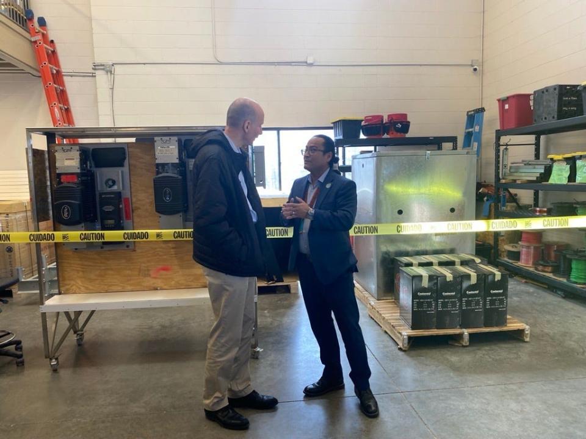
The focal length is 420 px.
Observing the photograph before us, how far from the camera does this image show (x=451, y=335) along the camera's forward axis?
368 cm

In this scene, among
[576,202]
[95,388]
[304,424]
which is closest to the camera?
[304,424]

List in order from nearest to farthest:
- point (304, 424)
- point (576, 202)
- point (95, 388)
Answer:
point (304, 424) → point (95, 388) → point (576, 202)

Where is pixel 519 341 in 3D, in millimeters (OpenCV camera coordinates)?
(1957, 1056, 3645)

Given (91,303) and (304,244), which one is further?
(91,303)

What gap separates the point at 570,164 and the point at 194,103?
522cm

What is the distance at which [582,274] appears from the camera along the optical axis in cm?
457

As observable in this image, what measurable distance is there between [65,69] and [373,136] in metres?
4.84

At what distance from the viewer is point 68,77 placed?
655 cm

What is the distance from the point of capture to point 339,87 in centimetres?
695

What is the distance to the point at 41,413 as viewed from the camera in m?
2.65

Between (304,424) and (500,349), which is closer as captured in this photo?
(304,424)

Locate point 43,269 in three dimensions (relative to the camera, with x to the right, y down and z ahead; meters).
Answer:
(-2.01, 0.40, 3.40)

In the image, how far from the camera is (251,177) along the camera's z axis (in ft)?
8.34

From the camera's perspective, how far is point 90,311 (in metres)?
4.19

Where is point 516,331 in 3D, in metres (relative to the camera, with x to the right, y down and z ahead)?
(1.98, 1.00, 3.74)

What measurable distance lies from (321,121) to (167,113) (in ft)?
8.10

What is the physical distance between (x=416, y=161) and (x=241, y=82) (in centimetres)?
357

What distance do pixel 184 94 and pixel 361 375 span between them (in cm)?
549

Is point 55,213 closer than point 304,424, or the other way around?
point 304,424

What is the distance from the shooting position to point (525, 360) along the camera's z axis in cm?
328

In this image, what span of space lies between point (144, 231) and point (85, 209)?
0.49 m

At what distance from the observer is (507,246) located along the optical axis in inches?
230
